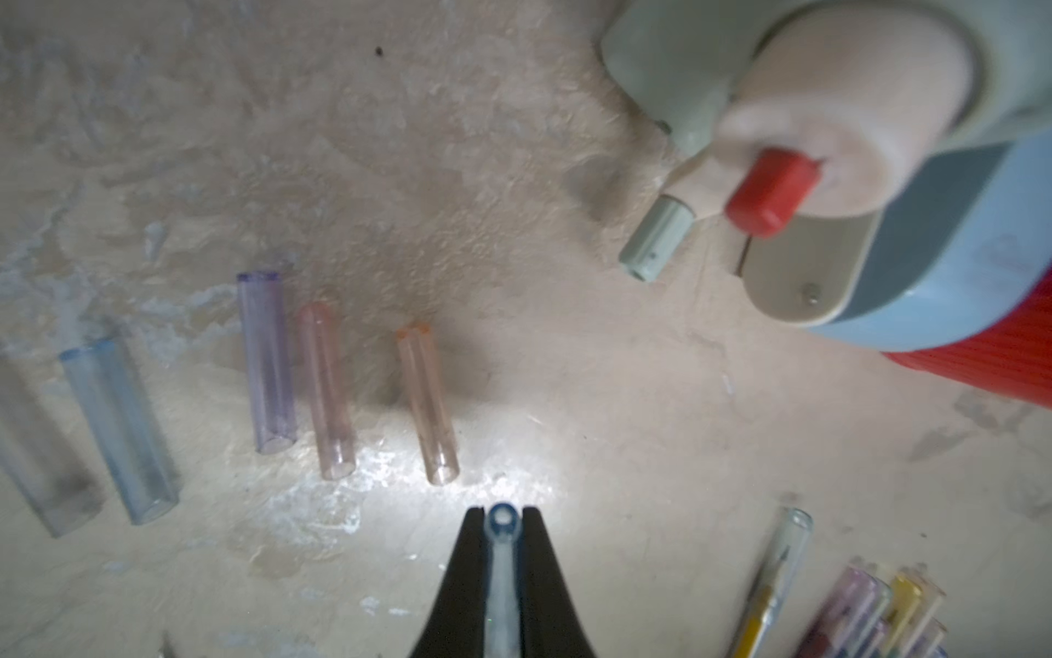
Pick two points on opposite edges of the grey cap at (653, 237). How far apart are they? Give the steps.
Real size ~ 1.1 cm
Edge pixels: (638, 226), (674, 251)
Apparent size = sqrt((674 - 638)**2 + (251 - 226)**2) = 44 px
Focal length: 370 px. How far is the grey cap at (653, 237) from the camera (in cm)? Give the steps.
Distance from the camera = focal length * real size / apparent size = 370 * 1.1 / 44 = 9.3 cm
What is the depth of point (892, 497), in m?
0.160
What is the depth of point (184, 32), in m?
0.084
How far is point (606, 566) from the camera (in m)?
0.137
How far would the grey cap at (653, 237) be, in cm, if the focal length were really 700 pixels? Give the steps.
Distance from the camera = focal length * real size / apparent size = 700 * 1.1 / 44 = 17.5 cm
